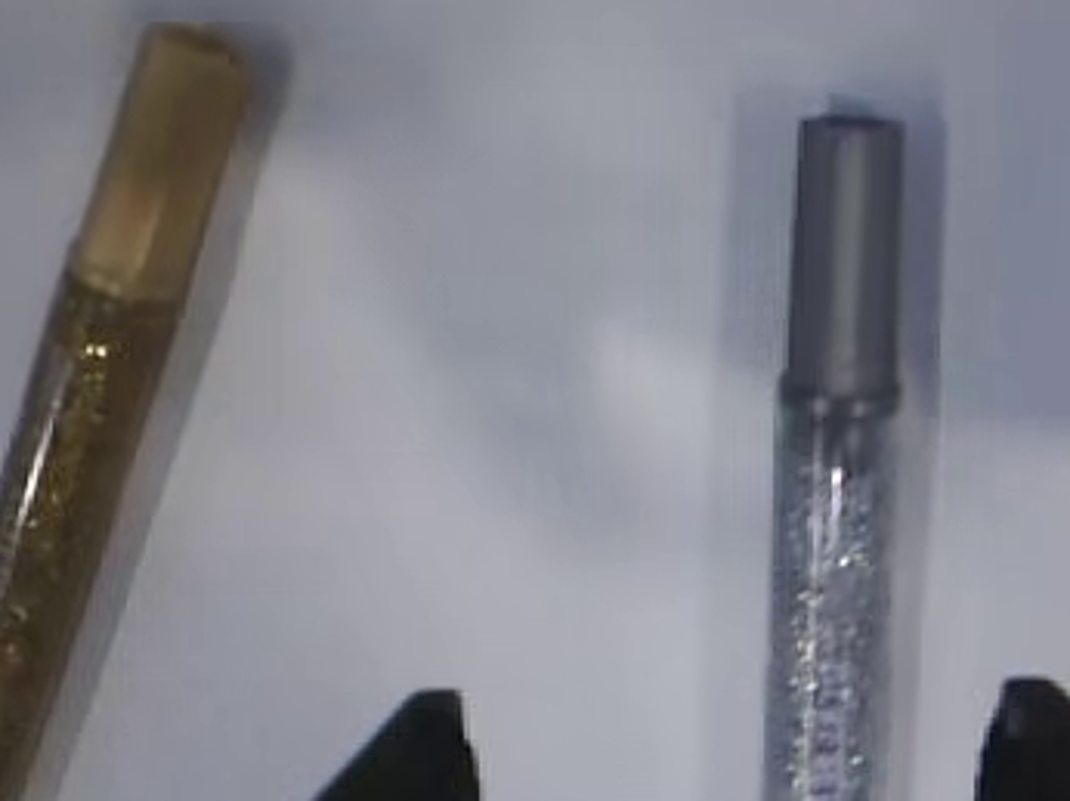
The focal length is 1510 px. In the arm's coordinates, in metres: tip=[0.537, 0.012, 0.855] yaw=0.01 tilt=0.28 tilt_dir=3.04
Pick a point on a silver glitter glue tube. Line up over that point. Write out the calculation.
Silver glitter glue tube: pixel (827, 623)
Going straight down, the gripper lands at: (834, 461)
Gap right in the picture ~ 0.001 m
Gap up in the picture ~ -0.019 m
Picture right, in the arm's axes = (cos(yaw), sin(yaw)) = (cos(0.01), sin(0.01)) = (1.000, 0.010)
Picture up, in the arm's axes = (-sin(yaw), cos(yaw)) = (-0.010, 1.000)
Move = gap right * picture right + gap up * picture up = 0.001 * (1.000, 0.010) + (-0.019) * (-0.010, 1.000) = (0.001, -0.019) m
Target = tip + move = (0.537, 0.012) + (0.001, -0.019) = (0.538, -0.007) m
Length of the move = sqrt(0.001**2 + (-0.019)**2) = 0.019 m
Lined up before the move (within 0.02 m)? 0.019 < 0.02, so yes
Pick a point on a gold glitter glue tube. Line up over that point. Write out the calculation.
Gold glitter glue tube: pixel (57, 514)
Going straight down, the gripper lands at: (834, 461)
Gap right in the picture ~ -0.101 m
Gap up in the picture ~ -0.019 m
Picture right, in the arm's axes = (cos(yaw), sin(yaw)) = (cos(0.01), sin(0.01)) = (1.000, 0.010)
Picture up, in the arm's axes = (-sin(yaw), cos(yaw)) = (-0.010, 1.000)
Move = gap right * picture right + gap up * picture up = -0.101 * (1.000, 0.010) + (-0.019) * (-0.010, 1.000) = (-0.101, -0.020) m
Target = tip + move = (0.537, 0.012) + (-0.101, -0.020) = (0.436, -0.008) m
Length of the move = sqrt((-0.101)**2 + (-0.020)**2) = 0.103 m
Lined up before the move (within 0.02 m)? 0.103 >= 0.02, so no
